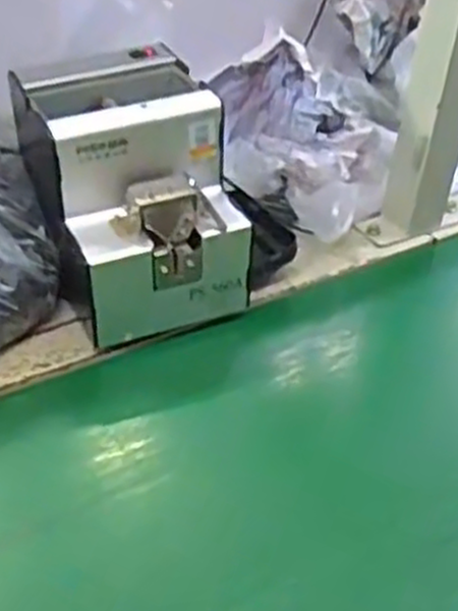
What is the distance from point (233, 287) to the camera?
602 mm

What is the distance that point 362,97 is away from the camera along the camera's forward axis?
854 millimetres

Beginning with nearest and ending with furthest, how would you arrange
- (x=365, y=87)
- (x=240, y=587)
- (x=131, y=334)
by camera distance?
(x=240, y=587) → (x=131, y=334) → (x=365, y=87)

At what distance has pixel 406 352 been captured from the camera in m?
0.647

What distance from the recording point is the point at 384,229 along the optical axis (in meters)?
0.723

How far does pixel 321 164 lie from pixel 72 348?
0.296 m

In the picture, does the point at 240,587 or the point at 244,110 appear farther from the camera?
the point at 244,110

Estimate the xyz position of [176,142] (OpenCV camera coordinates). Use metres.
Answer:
(-0.039, -0.112, 0.579)

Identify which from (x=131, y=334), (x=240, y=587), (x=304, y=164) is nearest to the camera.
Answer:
(x=240, y=587)

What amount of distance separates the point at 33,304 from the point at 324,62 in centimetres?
43.8

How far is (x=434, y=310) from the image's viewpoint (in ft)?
2.243

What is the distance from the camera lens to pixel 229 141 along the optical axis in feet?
2.504

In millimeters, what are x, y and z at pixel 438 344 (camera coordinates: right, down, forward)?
(166, 34, 653)

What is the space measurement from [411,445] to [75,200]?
28.7cm

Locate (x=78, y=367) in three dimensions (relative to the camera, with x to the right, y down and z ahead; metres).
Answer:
(-0.111, 0.046, 0.572)

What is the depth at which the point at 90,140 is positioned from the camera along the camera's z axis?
1.795ft

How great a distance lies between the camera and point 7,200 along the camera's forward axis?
61.9 cm

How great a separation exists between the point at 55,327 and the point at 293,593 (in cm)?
26.6

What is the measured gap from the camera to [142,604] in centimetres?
47.7

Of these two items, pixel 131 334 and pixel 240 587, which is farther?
pixel 131 334

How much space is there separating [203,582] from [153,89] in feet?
1.243

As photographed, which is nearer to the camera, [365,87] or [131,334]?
[131,334]

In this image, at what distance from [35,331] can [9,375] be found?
4.9cm
